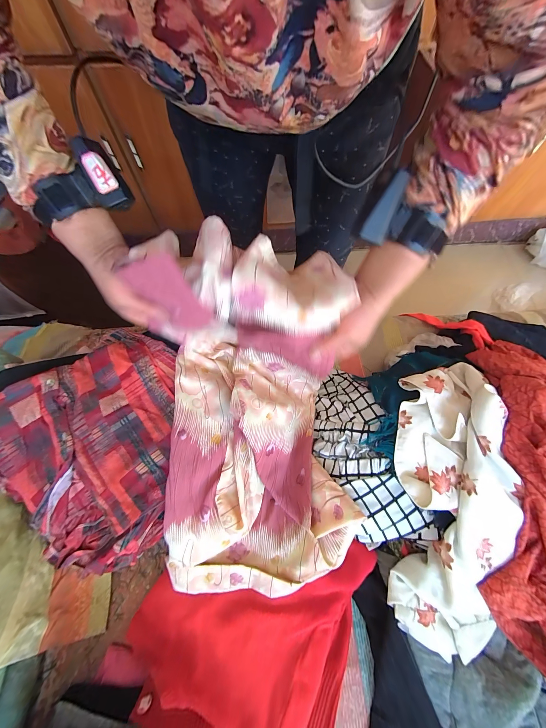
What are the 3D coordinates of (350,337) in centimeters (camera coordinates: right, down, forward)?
(9.3, -3.1, 30.9)

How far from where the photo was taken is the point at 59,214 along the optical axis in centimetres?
28.9

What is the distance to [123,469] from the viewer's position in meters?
0.33

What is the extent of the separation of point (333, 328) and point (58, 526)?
0.43 metres

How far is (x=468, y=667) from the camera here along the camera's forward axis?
32.0 cm

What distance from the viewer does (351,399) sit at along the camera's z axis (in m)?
0.44

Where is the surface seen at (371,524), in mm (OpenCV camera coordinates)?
(137, 223, 357)

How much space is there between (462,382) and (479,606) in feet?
0.96

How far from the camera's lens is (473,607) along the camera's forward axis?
33.1 cm

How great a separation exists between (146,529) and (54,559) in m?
0.12

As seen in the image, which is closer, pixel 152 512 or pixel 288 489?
pixel 152 512

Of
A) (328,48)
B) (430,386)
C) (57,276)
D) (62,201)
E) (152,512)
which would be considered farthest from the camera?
(57,276)

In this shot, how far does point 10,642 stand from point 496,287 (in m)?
1.75

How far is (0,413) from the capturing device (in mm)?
352

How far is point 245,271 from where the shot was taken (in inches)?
11.72

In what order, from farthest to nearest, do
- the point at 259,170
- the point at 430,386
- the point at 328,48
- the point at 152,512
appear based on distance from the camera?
the point at 259,170 > the point at 430,386 > the point at 152,512 > the point at 328,48

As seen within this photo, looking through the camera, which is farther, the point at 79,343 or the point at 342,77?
the point at 79,343

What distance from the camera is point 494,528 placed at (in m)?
0.32

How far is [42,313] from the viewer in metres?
0.63

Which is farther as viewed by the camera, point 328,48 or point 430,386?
point 430,386

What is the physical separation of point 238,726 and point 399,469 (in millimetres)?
364

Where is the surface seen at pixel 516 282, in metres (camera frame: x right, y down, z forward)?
(1.113, -0.373, 1.175)

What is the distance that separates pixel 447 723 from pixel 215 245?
0.64m
